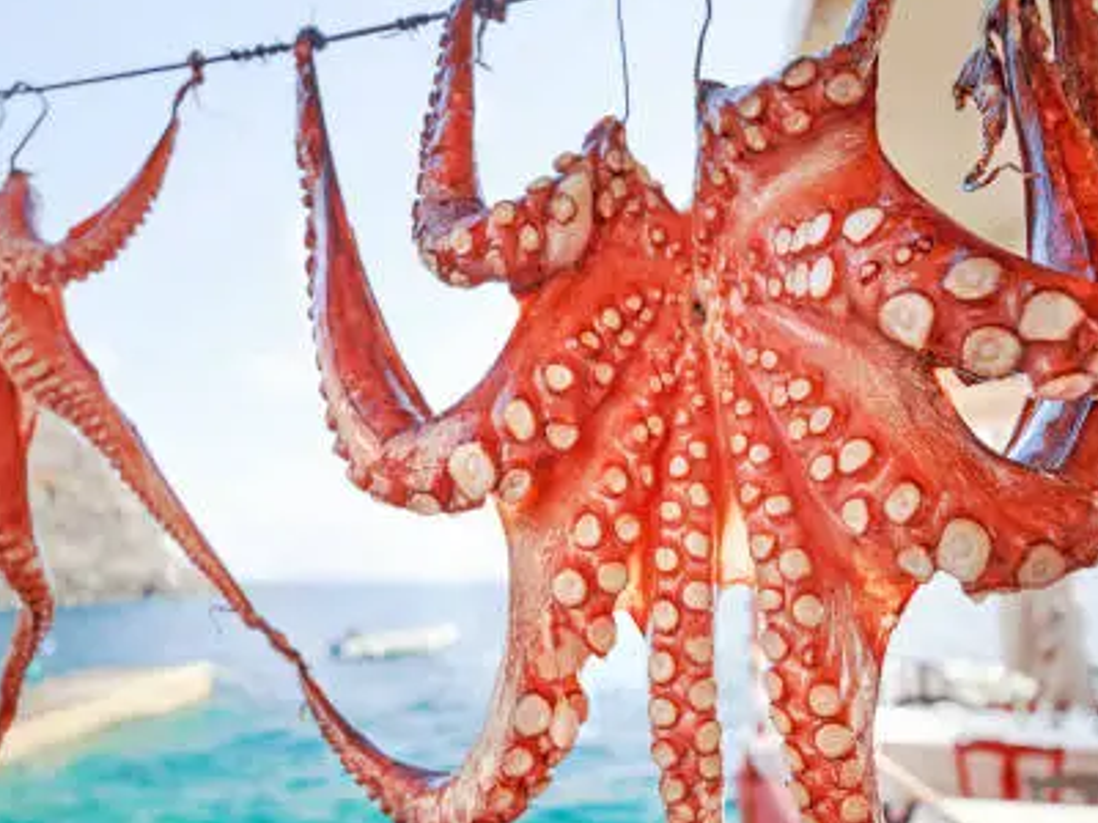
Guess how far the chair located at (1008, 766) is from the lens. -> 4.06m
